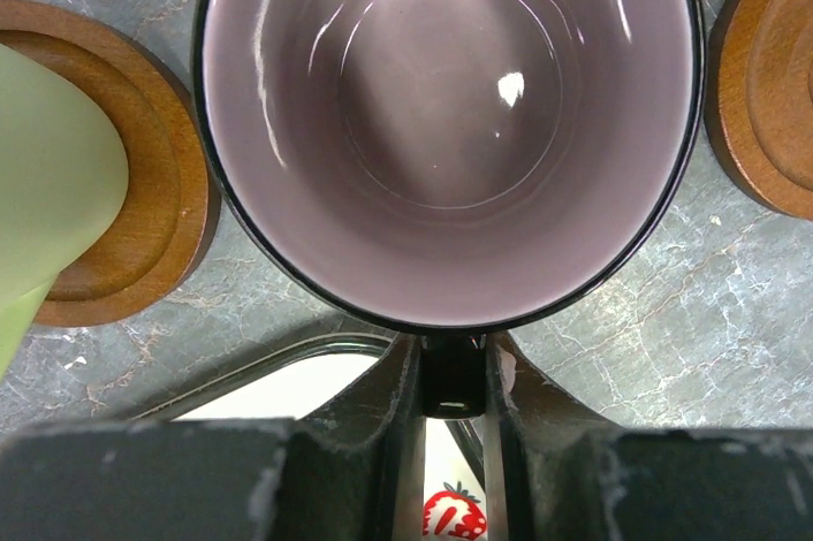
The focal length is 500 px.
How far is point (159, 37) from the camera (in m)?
0.168
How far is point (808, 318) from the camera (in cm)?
20.8
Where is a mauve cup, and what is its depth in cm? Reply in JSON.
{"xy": [448, 127], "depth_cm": 14.2}
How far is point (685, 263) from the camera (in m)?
0.199
